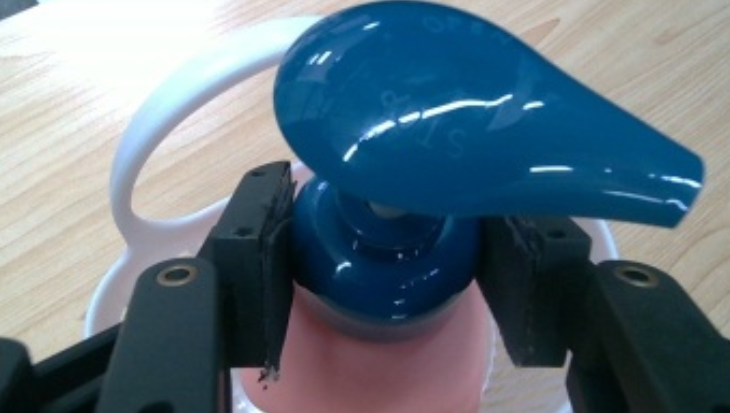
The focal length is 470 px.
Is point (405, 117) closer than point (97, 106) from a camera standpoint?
Yes

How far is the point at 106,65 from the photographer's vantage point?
275 mm

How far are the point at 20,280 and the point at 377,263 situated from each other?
20.7cm

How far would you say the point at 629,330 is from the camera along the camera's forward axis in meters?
0.063

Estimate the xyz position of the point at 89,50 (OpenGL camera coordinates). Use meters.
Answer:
(-0.169, 0.096, -0.280)

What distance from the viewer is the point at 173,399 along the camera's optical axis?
0.169 ft

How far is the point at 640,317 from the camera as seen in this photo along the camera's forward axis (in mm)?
66

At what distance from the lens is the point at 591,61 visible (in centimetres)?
29.6

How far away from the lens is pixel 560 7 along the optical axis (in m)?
0.317

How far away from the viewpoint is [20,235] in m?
0.223

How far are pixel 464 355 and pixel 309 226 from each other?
48 mm

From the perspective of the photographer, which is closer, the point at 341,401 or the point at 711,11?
the point at 341,401

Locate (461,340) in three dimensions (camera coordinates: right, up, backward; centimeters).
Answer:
(2.2, -3.1, -10.7)

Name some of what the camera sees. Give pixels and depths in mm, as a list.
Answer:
- pump bottle [401,272]: 87 mm

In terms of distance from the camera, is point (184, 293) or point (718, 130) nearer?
point (184, 293)

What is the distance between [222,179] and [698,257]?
24.5 cm

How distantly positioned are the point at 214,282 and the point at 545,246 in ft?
0.178

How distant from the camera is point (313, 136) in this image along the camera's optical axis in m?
0.060
